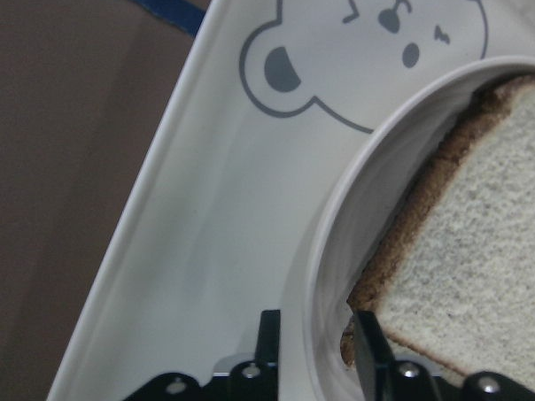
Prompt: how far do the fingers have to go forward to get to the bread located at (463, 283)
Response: 0.014m.

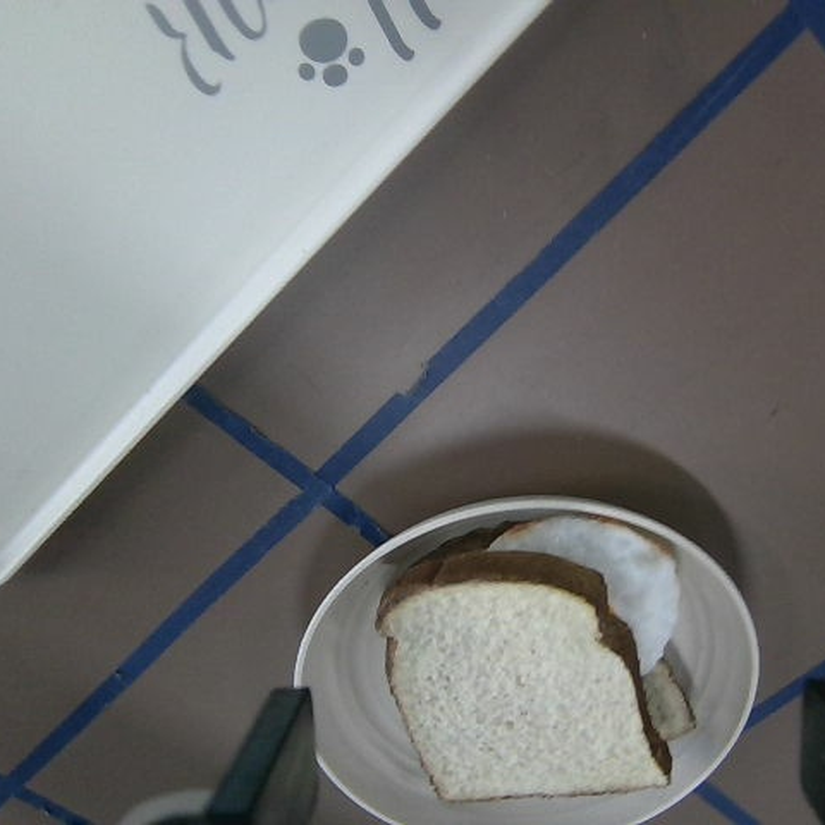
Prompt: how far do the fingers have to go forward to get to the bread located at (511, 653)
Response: 0.140m.

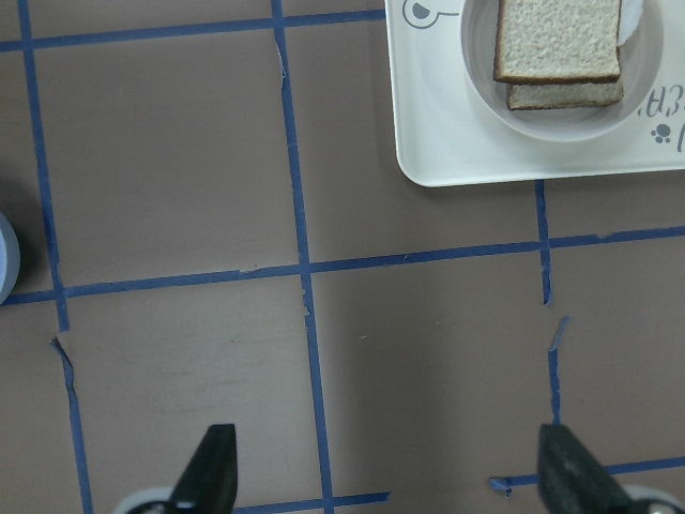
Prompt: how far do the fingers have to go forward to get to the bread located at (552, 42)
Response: 0.317m.

